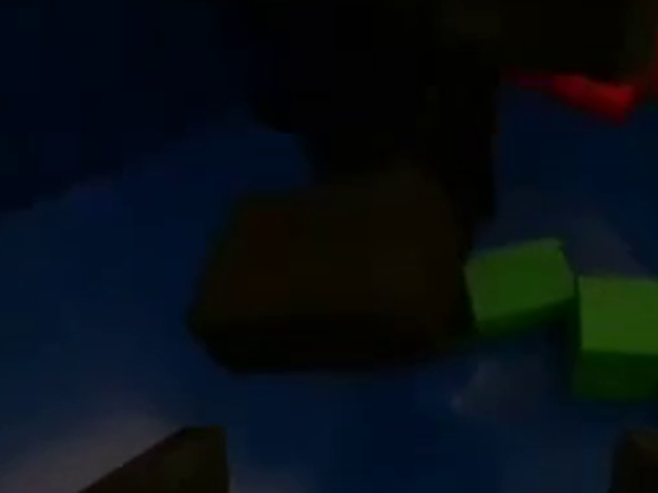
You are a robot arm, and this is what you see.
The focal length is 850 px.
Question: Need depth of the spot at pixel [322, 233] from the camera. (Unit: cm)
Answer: Close to 18.7 centimetres.

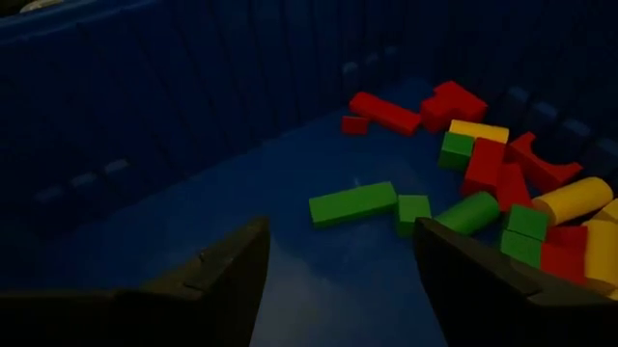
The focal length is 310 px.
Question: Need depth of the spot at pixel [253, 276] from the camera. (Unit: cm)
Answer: Close to 8.6 centimetres.

